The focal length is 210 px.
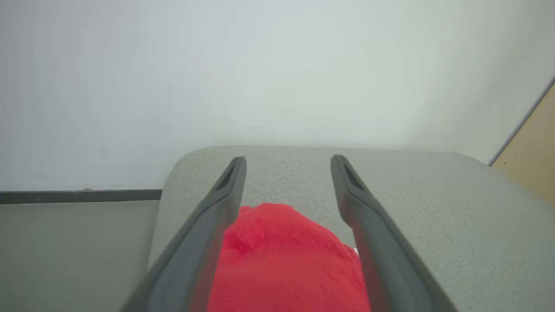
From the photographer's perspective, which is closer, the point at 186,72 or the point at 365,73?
the point at 186,72

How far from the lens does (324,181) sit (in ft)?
1.394

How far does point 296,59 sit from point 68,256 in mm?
856

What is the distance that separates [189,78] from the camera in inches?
22.24

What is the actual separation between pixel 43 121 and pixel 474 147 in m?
1.726

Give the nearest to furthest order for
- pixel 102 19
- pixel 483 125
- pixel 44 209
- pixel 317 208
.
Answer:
pixel 317 208
pixel 102 19
pixel 44 209
pixel 483 125

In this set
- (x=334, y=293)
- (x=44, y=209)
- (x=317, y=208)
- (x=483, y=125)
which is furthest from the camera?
(x=483, y=125)

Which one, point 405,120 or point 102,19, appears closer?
point 102,19

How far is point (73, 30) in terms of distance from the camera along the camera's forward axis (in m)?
0.442

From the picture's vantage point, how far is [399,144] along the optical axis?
2.983 ft

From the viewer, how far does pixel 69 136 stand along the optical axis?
568mm

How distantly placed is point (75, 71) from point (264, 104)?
479 mm

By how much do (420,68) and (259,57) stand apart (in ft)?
1.812

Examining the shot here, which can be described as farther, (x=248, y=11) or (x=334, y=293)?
(x=248, y=11)

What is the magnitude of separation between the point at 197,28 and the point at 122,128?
343 mm

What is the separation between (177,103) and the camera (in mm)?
596

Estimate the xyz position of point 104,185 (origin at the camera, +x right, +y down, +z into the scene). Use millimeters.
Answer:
(-570, 38, 682)

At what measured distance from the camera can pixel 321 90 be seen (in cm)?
67.7

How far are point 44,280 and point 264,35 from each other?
2.801 feet

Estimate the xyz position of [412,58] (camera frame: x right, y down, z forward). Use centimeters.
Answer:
(43.8, -37.8, 68.4)

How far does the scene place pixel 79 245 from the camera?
607 millimetres

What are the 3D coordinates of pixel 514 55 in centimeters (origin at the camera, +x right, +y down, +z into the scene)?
(92.6, -46.6, 77.7)

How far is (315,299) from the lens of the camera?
0.542ft
